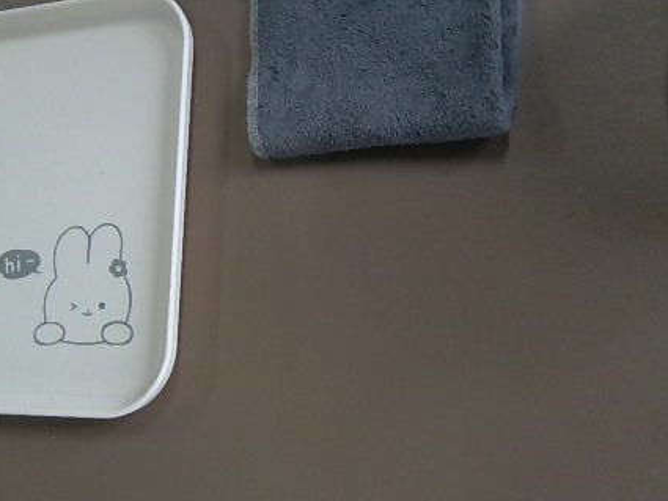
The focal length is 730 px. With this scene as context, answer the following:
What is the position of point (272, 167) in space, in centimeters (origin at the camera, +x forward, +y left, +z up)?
(35.9, 3.0, 4.0)

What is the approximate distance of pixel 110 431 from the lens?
359 mm

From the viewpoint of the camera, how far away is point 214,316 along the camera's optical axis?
1.157 feet

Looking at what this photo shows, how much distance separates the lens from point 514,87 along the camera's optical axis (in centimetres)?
32.3

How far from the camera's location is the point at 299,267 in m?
0.34

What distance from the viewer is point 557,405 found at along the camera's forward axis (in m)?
0.29

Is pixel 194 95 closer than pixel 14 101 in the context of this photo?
Yes

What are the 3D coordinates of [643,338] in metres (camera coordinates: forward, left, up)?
(0.289, -0.125, -0.035)

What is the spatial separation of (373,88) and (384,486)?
17.8cm

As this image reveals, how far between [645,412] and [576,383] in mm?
28

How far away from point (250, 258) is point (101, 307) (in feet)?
0.28

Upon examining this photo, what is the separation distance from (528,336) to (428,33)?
0.470ft

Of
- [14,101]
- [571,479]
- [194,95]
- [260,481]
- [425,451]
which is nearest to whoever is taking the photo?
[571,479]

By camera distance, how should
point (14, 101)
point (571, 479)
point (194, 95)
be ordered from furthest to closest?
1. point (14, 101)
2. point (194, 95)
3. point (571, 479)

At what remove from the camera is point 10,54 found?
42.7 centimetres

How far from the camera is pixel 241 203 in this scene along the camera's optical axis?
1.182 feet

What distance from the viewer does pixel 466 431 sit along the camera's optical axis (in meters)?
0.30

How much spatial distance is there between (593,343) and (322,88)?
167mm

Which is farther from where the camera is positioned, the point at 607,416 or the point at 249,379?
the point at 249,379

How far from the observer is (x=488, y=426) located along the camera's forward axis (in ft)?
0.99

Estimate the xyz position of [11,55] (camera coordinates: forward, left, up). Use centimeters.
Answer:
(42.6, 18.4, 11.1)

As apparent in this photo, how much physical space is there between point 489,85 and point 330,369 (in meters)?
0.14
